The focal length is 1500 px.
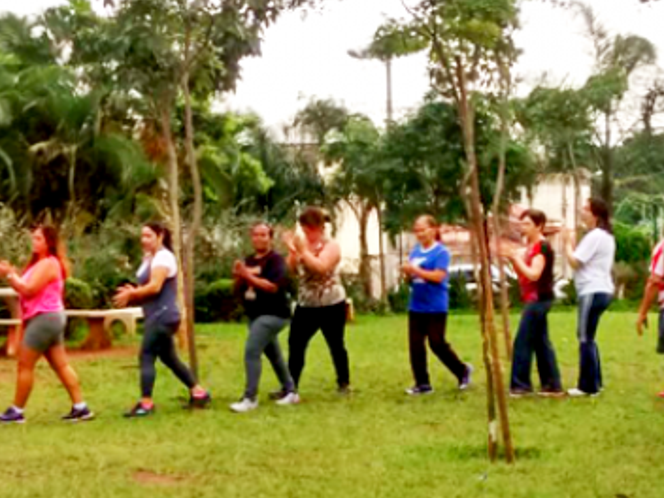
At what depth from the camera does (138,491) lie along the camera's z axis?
824 centimetres

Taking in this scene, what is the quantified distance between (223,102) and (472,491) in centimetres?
2501

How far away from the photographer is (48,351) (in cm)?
1098

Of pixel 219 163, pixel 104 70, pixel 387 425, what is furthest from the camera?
pixel 219 163

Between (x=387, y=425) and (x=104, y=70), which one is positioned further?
(x=104, y=70)

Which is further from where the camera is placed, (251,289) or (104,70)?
(104,70)

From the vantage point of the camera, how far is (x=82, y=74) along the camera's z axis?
27482mm

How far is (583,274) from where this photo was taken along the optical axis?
40.3 feet

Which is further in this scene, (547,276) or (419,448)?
(547,276)

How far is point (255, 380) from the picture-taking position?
11.7 meters

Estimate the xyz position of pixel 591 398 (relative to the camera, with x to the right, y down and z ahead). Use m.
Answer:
(2.07, 1.20, 12.24)

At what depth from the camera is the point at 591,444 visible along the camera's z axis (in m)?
9.73

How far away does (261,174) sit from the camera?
110 ft

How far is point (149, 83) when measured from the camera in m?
14.2

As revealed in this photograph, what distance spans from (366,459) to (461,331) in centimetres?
1246

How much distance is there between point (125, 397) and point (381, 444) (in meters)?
3.72

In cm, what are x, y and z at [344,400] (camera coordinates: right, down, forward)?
(10, 125, 1242)

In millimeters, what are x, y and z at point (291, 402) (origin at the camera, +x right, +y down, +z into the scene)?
(-329, 1243, 12129)

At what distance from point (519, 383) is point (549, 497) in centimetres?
468

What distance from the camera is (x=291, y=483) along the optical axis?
8.43 metres

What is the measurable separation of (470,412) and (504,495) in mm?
3550

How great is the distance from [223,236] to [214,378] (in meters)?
12.4

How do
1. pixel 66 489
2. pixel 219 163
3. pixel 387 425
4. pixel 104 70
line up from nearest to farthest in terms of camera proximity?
pixel 66 489, pixel 387 425, pixel 104 70, pixel 219 163
